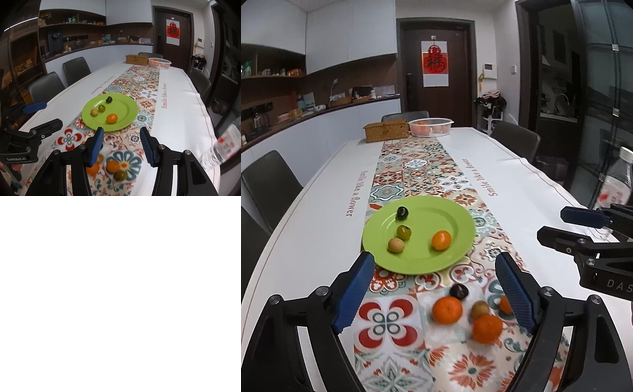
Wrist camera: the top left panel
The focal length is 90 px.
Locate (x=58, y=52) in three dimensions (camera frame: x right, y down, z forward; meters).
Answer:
(-1.004, -0.822, 1.046)

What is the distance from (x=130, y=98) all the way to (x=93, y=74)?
0.507m

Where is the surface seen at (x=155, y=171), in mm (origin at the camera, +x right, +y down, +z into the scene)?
(87, 172, 181)

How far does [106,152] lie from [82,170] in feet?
0.671

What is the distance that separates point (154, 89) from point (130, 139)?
34.6 cm

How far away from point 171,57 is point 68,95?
2363 mm

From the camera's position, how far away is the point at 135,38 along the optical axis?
172.9cm

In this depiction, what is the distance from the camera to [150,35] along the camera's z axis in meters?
1.606

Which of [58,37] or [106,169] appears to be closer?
[106,169]

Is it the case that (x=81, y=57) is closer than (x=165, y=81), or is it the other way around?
(x=165, y=81)

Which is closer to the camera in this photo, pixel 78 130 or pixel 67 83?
pixel 78 130

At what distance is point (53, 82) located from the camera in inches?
29.27

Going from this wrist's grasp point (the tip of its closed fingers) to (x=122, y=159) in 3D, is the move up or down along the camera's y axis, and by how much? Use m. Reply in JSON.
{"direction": "down", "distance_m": 0.112}

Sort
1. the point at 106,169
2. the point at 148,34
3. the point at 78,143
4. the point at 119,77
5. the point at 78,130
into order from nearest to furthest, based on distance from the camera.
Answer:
the point at 106,169, the point at 78,143, the point at 78,130, the point at 119,77, the point at 148,34

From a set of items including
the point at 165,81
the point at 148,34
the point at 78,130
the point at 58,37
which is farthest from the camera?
the point at 148,34

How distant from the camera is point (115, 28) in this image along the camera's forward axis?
1746 millimetres

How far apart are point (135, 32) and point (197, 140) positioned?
230.5cm

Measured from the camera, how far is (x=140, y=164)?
0.666ft

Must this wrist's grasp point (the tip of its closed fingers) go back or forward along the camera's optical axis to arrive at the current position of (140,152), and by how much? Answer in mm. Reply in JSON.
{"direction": "forward", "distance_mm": 101}

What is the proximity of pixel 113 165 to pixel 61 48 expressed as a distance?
5.473 feet

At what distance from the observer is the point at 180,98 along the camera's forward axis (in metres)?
0.429

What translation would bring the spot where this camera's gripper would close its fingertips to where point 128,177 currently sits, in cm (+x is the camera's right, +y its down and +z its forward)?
(1.5, 14.3, 4.6)

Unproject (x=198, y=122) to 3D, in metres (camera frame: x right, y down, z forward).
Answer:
(0.329, 0.080, 0.289)

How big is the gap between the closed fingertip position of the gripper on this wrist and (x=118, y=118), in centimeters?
20.6

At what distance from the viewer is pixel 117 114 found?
0.353m

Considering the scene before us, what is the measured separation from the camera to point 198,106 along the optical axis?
14.55 inches

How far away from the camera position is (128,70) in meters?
0.810
